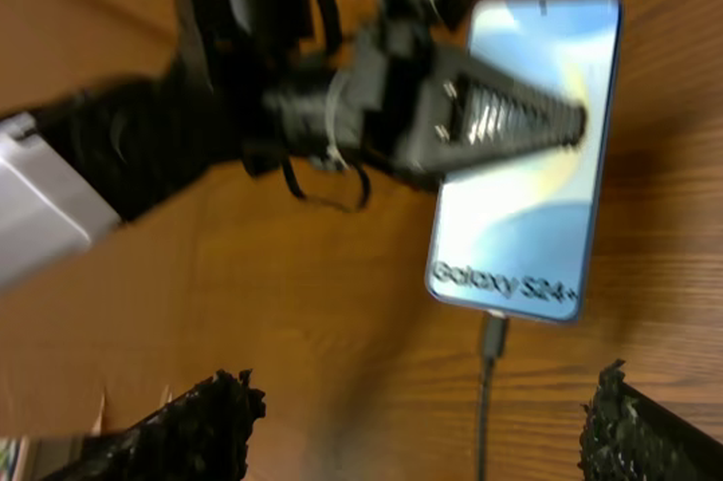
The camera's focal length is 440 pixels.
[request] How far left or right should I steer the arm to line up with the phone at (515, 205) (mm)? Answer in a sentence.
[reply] The left/right displacement of the phone at (515, 205) relative to the tool tip is 43 mm right.
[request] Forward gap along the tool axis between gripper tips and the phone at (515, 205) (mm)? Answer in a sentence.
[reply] The forward distance from the fingertips along the gripper's pointing direction to the phone at (515, 205) is 122 mm.
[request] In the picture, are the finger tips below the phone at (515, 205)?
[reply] Yes.
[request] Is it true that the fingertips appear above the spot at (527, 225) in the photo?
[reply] No.
